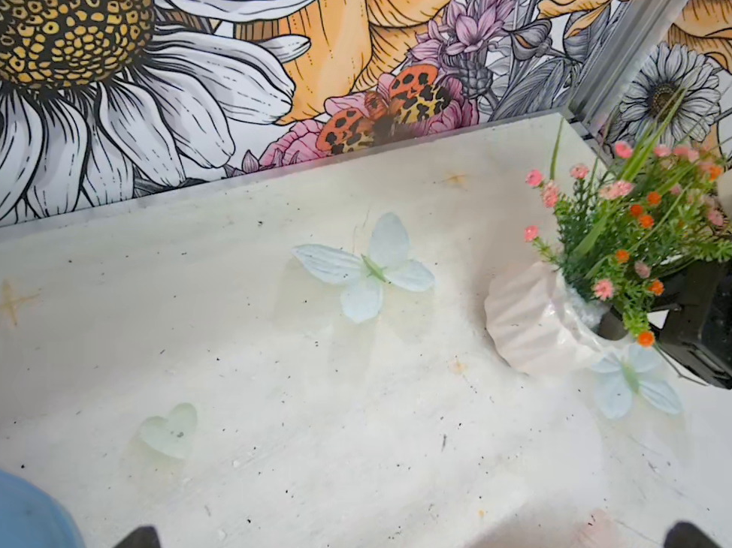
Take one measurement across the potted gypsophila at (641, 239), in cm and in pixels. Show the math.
True span ≈ 18.0 cm
Edges: (492, 283), (723, 216)
Span in the image = √((723 − 492)² + (283 − 216)²) = 241 px
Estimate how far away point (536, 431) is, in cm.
39.6
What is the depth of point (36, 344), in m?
0.327
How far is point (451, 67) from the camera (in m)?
0.510
